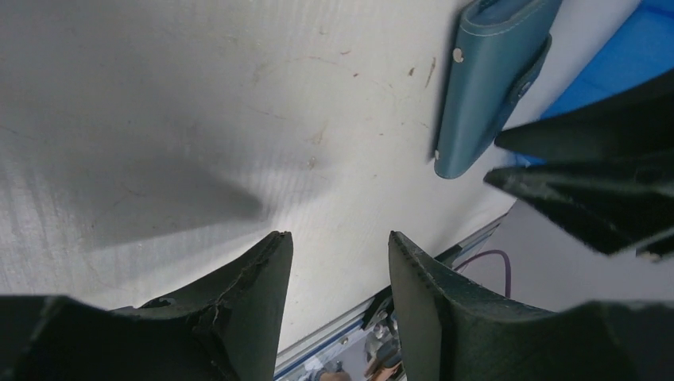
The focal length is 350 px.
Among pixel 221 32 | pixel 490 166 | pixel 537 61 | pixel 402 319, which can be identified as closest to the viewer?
pixel 221 32

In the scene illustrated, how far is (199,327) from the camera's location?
0.057m

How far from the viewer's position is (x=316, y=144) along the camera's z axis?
0.143 m

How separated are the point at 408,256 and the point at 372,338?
1.453ft

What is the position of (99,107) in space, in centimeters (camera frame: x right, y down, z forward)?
(-5.6, -2.2, 8.1)

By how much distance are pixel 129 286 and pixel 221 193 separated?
47 mm

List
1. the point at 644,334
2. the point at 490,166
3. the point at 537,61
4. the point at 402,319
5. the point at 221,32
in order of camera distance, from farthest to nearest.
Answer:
the point at 490,166 → the point at 537,61 → the point at 402,319 → the point at 221,32 → the point at 644,334

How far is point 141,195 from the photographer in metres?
0.104

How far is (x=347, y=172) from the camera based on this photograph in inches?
6.83

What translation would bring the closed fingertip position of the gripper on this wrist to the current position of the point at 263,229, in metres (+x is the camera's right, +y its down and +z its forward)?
(-0.032, -0.006, 0.008)

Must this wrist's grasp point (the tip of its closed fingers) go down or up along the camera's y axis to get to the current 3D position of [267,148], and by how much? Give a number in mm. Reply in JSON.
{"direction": "up", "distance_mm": 38}

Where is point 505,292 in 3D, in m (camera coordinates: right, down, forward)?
(0.345, 0.186, 0.710)

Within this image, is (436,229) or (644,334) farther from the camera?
(436,229)

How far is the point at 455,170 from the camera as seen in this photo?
223 mm

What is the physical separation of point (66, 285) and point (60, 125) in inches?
2.18

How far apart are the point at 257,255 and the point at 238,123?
4.3 centimetres

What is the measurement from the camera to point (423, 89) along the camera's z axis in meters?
0.170

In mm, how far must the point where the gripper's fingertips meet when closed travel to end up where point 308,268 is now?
74

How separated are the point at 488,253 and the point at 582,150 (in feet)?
1.855

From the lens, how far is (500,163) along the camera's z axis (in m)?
0.363

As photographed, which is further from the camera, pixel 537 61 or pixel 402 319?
pixel 537 61

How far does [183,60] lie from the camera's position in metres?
0.086

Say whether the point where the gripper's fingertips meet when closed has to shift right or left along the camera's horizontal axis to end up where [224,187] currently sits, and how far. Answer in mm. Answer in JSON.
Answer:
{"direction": "left", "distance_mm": 39}

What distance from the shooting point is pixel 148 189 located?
0.104m

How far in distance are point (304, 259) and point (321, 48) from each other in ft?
0.416

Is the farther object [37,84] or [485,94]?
[485,94]

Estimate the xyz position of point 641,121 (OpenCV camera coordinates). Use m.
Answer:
(0.158, -0.043, 0.177)
